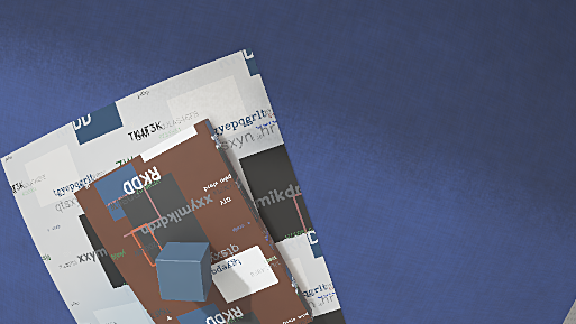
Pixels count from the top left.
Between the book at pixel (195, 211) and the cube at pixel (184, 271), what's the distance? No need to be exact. 0.05 m
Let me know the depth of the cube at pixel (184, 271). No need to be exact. 0.25 m
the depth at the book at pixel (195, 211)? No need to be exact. 0.27 m
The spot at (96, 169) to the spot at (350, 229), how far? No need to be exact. 0.22 m
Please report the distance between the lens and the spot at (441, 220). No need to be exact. 0.30 m
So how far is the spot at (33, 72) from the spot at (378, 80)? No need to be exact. 0.30 m
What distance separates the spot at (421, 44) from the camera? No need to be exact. 0.27 m
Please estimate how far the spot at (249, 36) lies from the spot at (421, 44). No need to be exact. 0.14 m
